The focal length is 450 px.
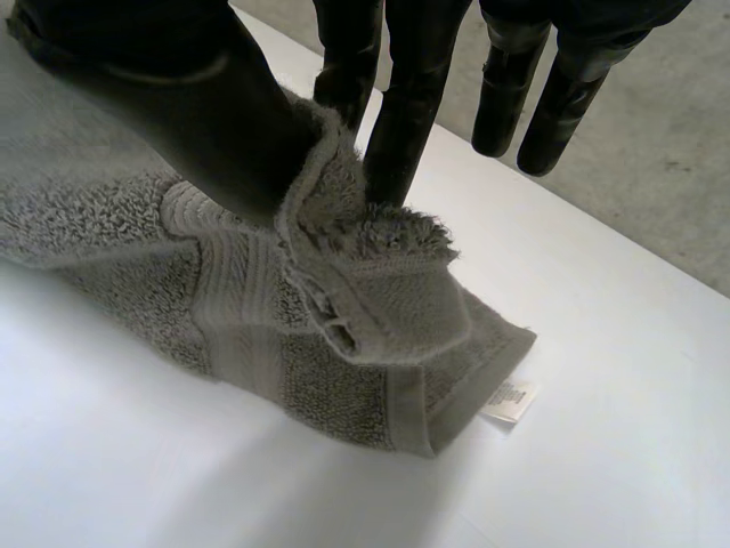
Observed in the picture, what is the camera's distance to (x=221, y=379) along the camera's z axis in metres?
0.344

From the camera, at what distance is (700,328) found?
535mm

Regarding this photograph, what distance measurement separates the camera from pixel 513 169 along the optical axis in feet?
2.216

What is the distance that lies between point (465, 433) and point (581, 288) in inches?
10.29

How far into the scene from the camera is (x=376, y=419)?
34.4cm

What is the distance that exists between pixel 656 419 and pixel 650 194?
31.4 centimetres

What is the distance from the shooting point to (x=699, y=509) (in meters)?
0.379

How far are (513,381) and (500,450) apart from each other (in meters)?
0.071

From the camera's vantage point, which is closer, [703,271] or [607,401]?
[607,401]

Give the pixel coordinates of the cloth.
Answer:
(342, 307)

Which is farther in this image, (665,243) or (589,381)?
(665,243)

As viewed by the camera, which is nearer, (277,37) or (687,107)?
(687,107)

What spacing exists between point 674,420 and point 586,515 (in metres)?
0.160

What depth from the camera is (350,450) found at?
0.337 metres

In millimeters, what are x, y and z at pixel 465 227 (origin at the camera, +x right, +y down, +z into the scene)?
(128, -52, 551)

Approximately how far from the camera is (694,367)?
1.608ft

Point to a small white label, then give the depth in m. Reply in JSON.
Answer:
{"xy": [508, 400], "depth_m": 0.403}

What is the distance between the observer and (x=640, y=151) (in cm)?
58.6

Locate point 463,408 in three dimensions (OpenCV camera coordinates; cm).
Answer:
(8.7, 11.7, 38.2)
